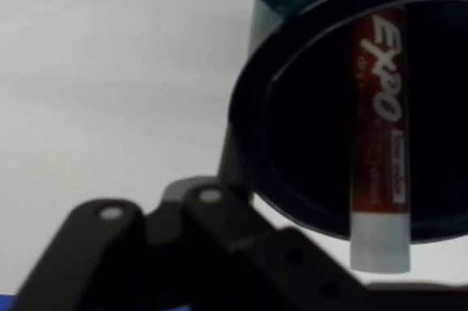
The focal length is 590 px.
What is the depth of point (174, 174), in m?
0.31
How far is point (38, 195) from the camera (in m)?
0.32
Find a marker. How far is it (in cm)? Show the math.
Pixel: (381, 141)
Edge pixels: (352, 141), (406, 141)
Size in the image = 406 - 352 = 54 px
Physical size ≈ 1.6 cm
Depth = focal length * physical size / size in the image = 590 * 1.6 / 54 = 17.5 cm
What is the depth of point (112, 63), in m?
0.26
